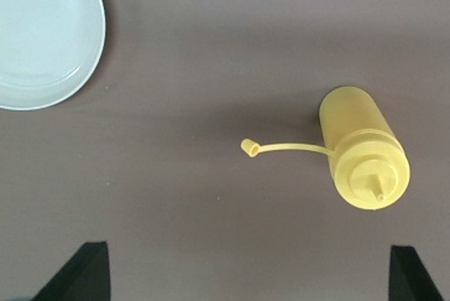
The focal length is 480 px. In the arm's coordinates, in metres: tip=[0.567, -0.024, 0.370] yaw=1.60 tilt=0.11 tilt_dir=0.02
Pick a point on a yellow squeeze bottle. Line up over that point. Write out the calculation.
Yellow squeeze bottle: at (369, 164)
Where the gripper would land: (271, 60)
Error right in the image: about 0.074 m
Error up in the image: about -0.043 m
Image right, in the arm's axes = (cos(yaw), sin(yaw)) = (cos(1.60), sin(1.60)) = (-0.029, 1.000)
Image up, in the arm's axes = (-sin(yaw), cos(yaw)) = (-1.000, -0.029)
Move = error right * image right + error up * image up = 0.074 * (-0.029, 1.000) + (-0.043) * (-1.000, -0.029) = (0.041, 0.075) m
Target = tip + move = (0.567, -0.024) + (0.041, 0.075) = (0.608, 0.051) m
Distance to move = sqrt(0.041^2 + 0.075^2) = 0.085 m
Lined up before moving (within 0.02 m)? 0.085 >= 0.02, so no
